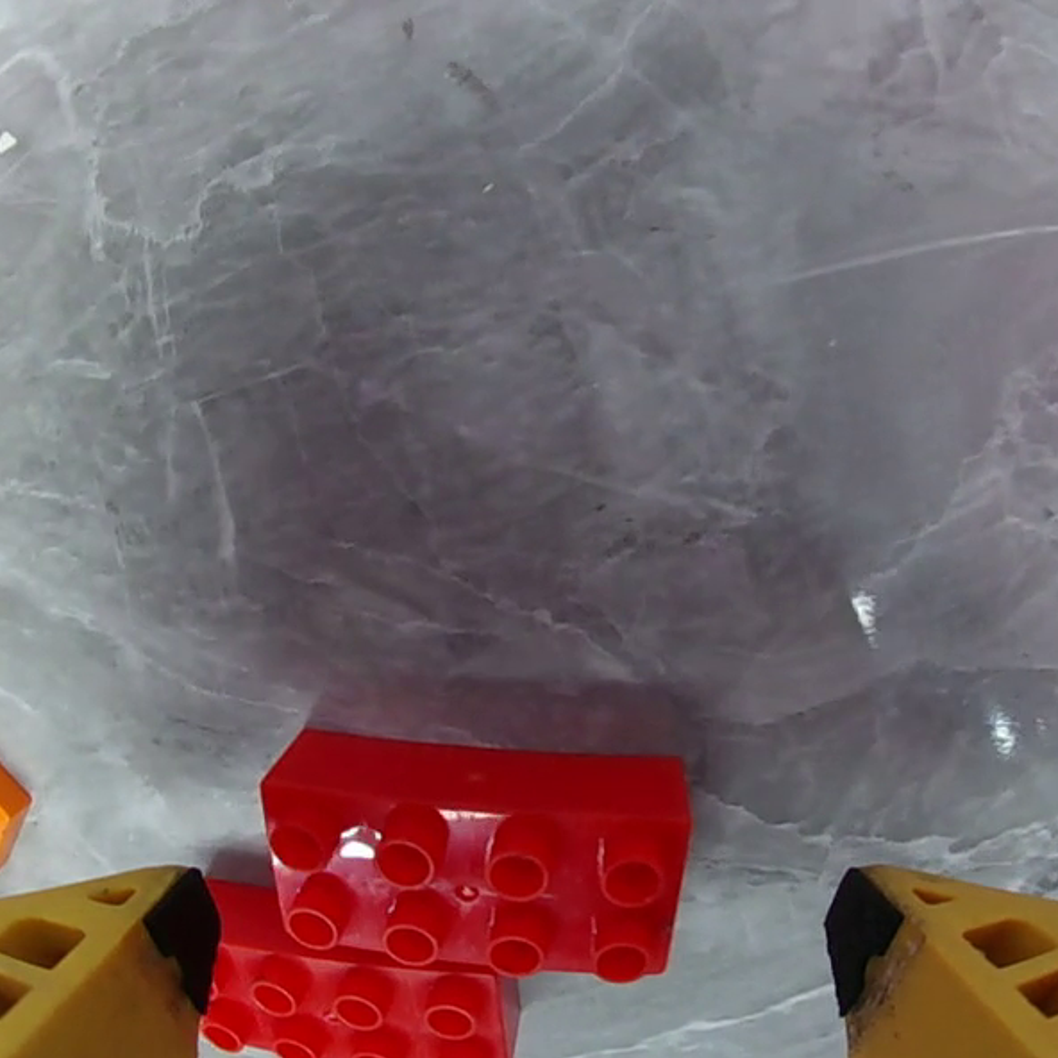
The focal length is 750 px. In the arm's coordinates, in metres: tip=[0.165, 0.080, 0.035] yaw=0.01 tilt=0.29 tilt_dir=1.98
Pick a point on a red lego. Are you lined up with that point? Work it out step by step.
Red lego: at (513, 862)
Going straight down, the gripper lands at: (536, 892)
Gap right in the image ≈ -0.003 m
Gap up in the image ≈ 0.003 m
Image right, in the arm's axes = (cos(yaw), sin(yaw)) = (cos(0.01), sin(0.01)) = (1.000, 0.010)
Image up, in the arm's axes = (-sin(yaw), cos(yaw)) = (-0.010, 1.000)
Move = gap right × image right + gap up × image up = -0.003 × (1.000, 0.010) + 0.003 × (-0.010, 1.000) = (-0.003, 0.003) m
Target = tip + move = (0.165, 0.080) + (-0.003, 0.003) = (0.162, 0.083) m
Distance to move = √((-0.003)² + 0.003²) = 0.004 m
Lined up (within 0.02 m)? 0.004 < 0.02, so yes
